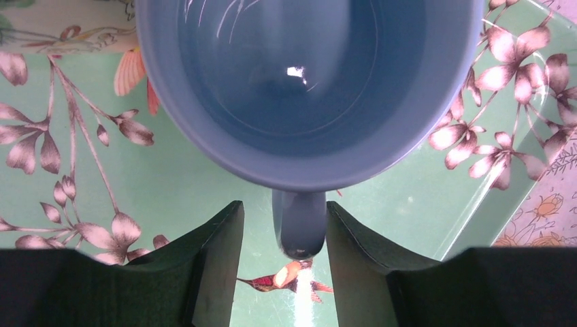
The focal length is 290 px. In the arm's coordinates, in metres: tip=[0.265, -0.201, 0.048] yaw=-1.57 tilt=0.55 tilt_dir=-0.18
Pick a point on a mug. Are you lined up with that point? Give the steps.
Mug: at (47, 26)
Spot straight below the gripper: (285, 203)
Gap right in the picture: about -0.068 m
Gap up in the picture: about 0.077 m
Picture right, in the arm's axes = (cos(yaw), sin(yaw)) = (cos(-1.57), sin(-1.57)) = (0.001, -1.000)
Picture up, in the arm's axes = (-sin(yaw), cos(yaw)) = (1.000, 0.001)
Move = gap right * picture right + gap up * picture up = -0.068 * (0.001, -1.000) + 0.077 * (1.000, 0.001) = (0.077, 0.068) m
New position = tip + move = (0.265, -0.201) + (0.077, 0.068) = (0.342, -0.133) m
Length of the move = sqrt(0.077^2 + 0.068^2) = 0.103 m
Lined up (within 0.02 m)? 0.103 >= 0.02, so no
